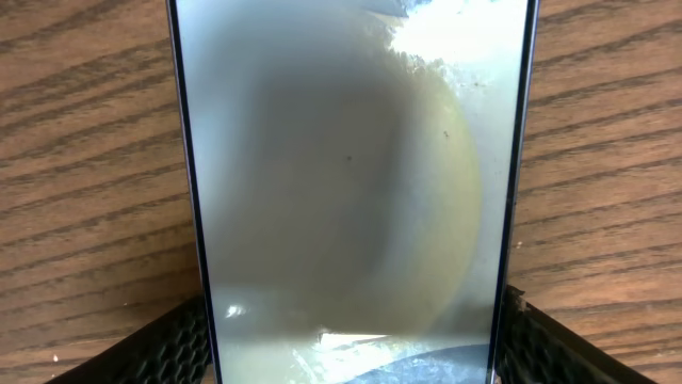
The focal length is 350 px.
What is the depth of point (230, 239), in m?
0.085
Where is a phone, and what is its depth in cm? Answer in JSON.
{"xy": [354, 97], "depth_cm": 7.6}
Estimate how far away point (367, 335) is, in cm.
9.0
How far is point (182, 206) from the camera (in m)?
0.090
